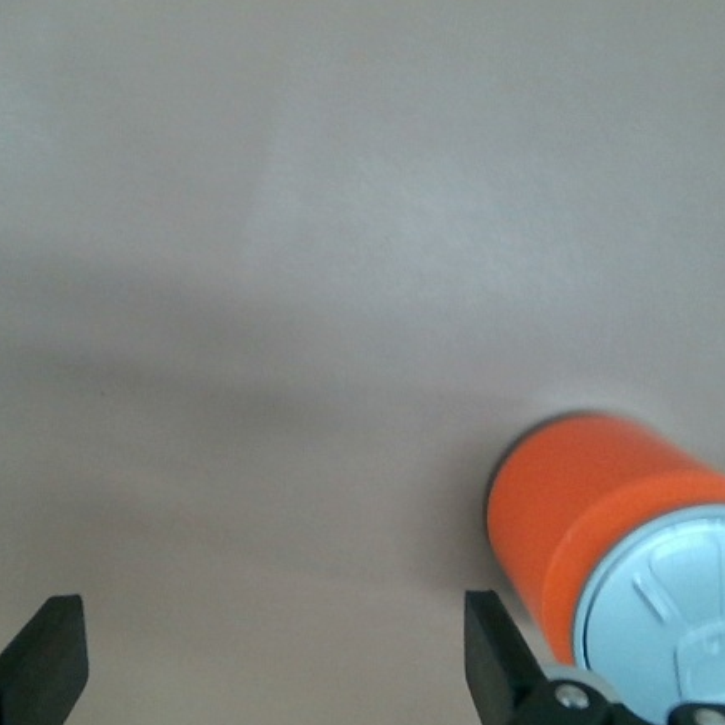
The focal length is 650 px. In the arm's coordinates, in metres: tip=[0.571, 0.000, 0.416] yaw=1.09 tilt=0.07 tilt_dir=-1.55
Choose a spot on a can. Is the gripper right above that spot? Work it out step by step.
Can: at (649, 554)
Spot straight below the gripper: (328, 364)
Error right in the image ≈ 0.199 m
Error up in the image ≈ -0.089 m
Image right, in the arm's axes = (cos(yaw), sin(yaw)) = (cos(1.09), sin(1.09)) = (0.462, 0.887)
Image up, in the arm's axes = (-sin(yaw), cos(yaw)) = (-0.887, 0.462)
Move = error right * image right + error up * image up = 0.199 * (0.462, 0.887) + (-0.089) * (-0.887, 0.462) = (0.171, 0.135) m
New position = tip + move = (0.571, 0.000) + (0.171, 0.135) = (0.742, 0.135) m
Length of the move = sqrt(0.171^2 + 0.135^2) = 0.218 m
Lined up (within 0.02 m)? 0.218 >= 0.02, so no
